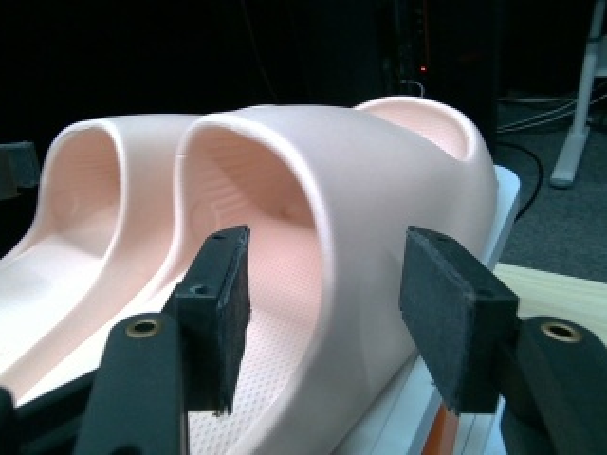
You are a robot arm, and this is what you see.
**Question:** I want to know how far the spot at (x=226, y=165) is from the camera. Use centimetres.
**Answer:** Around 17.3 cm.

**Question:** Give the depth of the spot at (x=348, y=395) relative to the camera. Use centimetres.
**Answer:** Around 12.1 cm.

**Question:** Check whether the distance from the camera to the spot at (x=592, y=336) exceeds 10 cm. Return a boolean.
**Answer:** False

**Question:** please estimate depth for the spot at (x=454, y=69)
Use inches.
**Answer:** Around 64.3 in.

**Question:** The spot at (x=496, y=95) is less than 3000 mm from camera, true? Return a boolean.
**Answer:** True

